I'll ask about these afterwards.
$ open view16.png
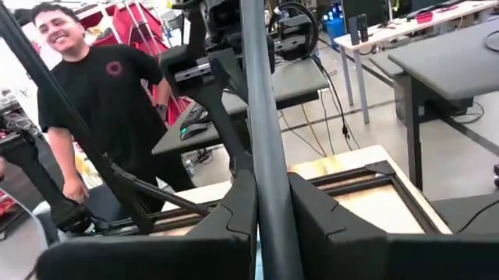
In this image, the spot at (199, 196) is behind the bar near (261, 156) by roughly 0.792m.
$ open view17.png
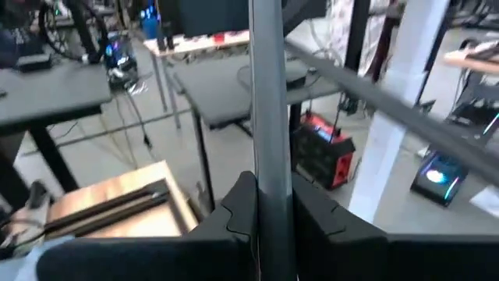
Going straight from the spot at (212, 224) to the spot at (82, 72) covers 1.252m.
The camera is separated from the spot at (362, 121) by 2.573m.
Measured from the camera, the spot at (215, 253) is 0.034m away.
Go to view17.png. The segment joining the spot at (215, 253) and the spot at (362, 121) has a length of 2.807m.
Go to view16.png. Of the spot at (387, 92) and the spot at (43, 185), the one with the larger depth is the spot at (387, 92).
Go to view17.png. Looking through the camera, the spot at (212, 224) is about 0.062m away.
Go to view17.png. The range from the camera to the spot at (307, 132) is 1.751m.
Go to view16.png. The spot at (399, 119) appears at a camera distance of 2.347m.
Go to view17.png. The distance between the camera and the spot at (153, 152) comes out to 2.254m.
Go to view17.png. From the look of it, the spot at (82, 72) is 1.057m from the camera.
